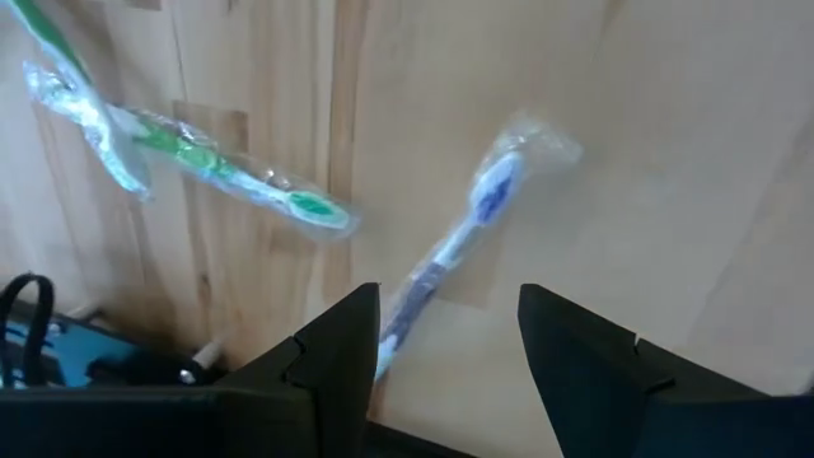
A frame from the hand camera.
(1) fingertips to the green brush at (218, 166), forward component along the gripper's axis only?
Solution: 4.8 inches
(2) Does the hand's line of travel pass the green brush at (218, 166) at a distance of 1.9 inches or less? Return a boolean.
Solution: false
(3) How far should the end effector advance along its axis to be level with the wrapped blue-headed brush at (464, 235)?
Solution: 3.5 inches
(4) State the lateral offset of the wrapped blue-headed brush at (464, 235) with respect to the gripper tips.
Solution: right: 0.6 inches
